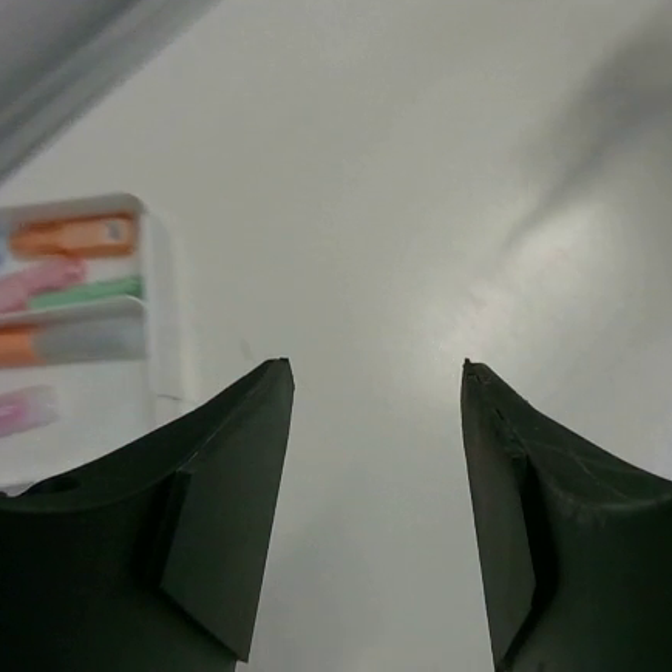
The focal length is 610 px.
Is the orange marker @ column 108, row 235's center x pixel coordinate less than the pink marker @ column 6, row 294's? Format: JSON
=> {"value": "no"}
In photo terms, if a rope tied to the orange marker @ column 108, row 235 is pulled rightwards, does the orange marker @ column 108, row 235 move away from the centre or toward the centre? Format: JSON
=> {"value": "toward the centre"}
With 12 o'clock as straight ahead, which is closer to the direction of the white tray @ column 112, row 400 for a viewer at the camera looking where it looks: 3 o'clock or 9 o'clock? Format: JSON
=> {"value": "9 o'clock"}
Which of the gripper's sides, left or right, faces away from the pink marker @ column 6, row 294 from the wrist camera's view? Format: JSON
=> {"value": "right"}
